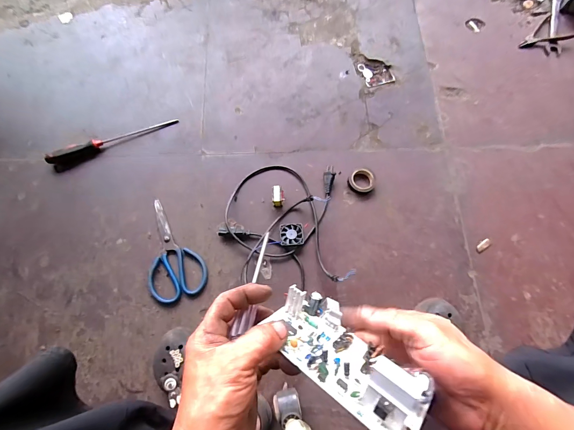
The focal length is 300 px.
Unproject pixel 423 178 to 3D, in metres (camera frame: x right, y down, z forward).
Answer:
(0.323, -0.087, 0.721)

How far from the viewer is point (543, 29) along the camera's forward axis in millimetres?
854

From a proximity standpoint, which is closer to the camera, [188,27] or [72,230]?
[72,230]

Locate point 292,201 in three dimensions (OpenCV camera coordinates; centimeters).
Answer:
(1.2, -3.0, 69.7)

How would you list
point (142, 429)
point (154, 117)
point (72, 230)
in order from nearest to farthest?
point (142, 429), point (72, 230), point (154, 117)

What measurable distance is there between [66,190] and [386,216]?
0.729 metres

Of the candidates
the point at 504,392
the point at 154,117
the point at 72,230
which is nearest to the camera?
the point at 504,392

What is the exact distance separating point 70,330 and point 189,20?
0.824 metres

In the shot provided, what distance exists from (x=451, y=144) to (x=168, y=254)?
0.712 meters

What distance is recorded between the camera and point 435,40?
83.8 cm

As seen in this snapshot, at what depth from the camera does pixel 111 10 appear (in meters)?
0.840

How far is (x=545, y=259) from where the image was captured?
0.668m

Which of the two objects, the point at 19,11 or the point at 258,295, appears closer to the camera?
the point at 258,295

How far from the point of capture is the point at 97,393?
22.42 inches

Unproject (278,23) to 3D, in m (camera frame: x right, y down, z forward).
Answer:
(-0.023, -0.533, 0.845)

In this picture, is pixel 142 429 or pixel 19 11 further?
pixel 19 11

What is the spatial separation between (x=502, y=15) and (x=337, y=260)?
0.874 m

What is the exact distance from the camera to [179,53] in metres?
0.803

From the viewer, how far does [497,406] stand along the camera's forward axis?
0.219 metres

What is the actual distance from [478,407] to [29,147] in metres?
0.949

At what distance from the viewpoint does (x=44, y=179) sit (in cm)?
69.6

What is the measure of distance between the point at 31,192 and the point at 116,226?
21.1cm

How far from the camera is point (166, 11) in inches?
33.56
